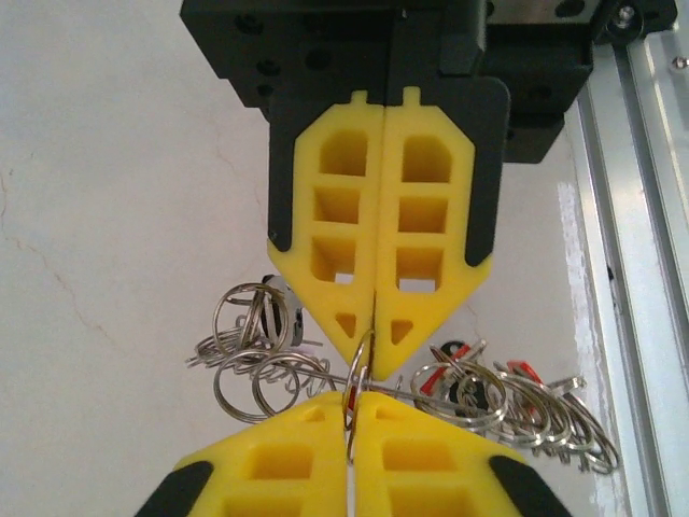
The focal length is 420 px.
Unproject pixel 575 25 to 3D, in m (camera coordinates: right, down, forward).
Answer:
(0.056, -0.057, 0.102)

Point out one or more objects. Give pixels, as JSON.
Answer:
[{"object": "wire keyring", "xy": [269, 366]}]

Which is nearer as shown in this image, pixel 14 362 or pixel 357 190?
pixel 357 190

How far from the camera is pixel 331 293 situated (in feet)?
0.32

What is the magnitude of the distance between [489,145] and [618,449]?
0.23 metres

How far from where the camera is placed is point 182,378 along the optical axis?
0.29 metres

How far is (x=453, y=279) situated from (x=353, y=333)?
0.03 m

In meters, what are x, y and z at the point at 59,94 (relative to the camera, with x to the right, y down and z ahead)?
(-0.277, -0.159, 0.406)

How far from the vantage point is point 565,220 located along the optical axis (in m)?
0.27

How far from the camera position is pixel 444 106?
8.9 centimetres

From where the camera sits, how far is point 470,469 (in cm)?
6.1

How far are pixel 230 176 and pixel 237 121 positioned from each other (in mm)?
51

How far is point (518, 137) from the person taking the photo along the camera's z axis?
0.13 meters

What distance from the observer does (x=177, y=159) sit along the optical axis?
0.35 metres

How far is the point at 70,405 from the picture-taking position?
305mm

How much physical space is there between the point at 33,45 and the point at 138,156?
0.21 meters

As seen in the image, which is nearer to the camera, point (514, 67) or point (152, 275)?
point (514, 67)

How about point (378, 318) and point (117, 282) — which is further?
point (117, 282)
